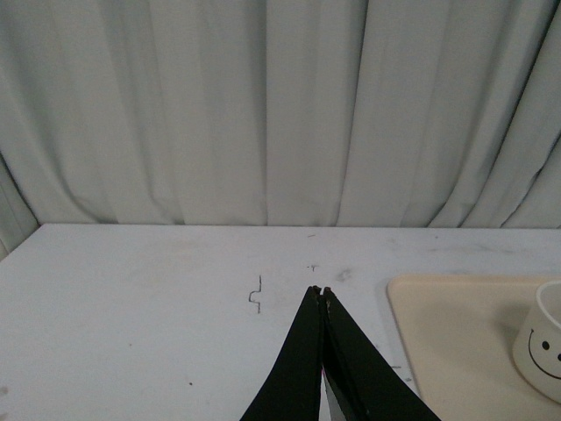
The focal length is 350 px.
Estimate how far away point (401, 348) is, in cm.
39.1
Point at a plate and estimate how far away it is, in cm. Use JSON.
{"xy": [446, 333], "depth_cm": 40.8}
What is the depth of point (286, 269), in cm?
51.0
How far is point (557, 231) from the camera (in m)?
0.608
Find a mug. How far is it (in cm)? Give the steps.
Position in the image: (545, 351)
Edge pixels: (536, 289), (536, 389)
Size in pixels = 389 − 289 = 100 px
Physical size ≈ 9.7 cm
Depth = focal length × physical size / size in pixels = 350 × 9.7 / 100 = 33.9 cm
